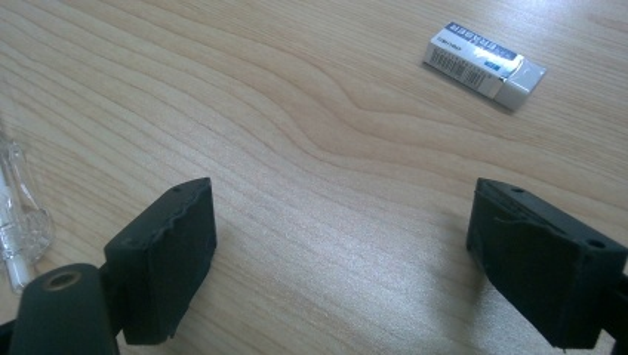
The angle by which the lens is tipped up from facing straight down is 28 degrees.
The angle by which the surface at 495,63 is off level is 6 degrees.
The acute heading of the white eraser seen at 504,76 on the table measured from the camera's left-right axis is 40 degrees.
